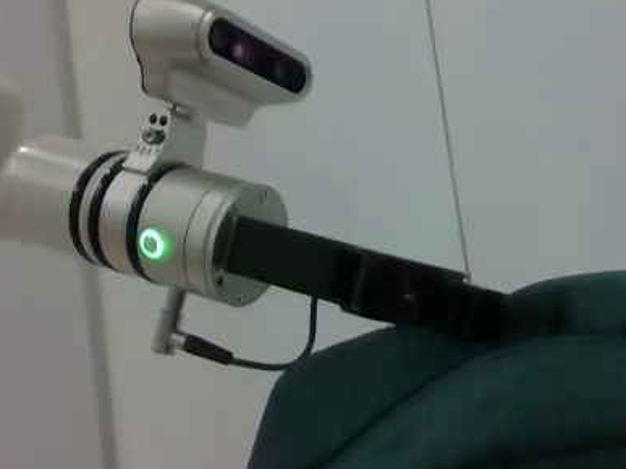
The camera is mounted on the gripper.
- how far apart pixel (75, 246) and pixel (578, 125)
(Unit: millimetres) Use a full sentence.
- The 3D distance between pixel (75, 246) and pixel (578, 125) comes to 382 mm.
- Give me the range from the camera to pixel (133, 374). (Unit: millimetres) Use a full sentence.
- The range from the camera to pixel (133, 374) is 1348 mm.
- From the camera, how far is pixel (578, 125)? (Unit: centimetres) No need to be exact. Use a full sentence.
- Pixel (578, 125) is at a depth of 69 cm.
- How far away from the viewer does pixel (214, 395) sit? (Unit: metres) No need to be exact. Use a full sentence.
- From the lens, pixel (214, 395) is about 1.15 m away.
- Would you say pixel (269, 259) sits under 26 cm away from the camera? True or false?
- False.
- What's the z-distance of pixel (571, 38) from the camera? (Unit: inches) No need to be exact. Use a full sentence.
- From where the picture was taken, pixel (571, 38) is about 27 in away.
